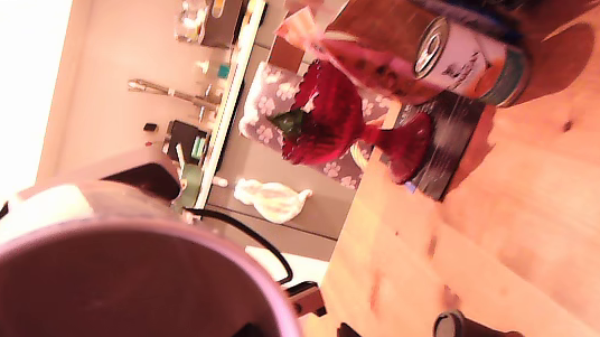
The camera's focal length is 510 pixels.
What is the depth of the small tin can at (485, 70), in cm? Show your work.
Physical size ~ 9.9 cm
Endpoints: (420, 43), (524, 86)
Size in the image = sqrt((524 - 420)**2 + (86 - 43)**2) = 113 px
Depth = focal length * physical size / size in the image = 510 * 9.9 / 113 = 44.7 cm
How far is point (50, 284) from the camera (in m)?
0.16
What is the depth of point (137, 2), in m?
2.09
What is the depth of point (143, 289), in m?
0.17
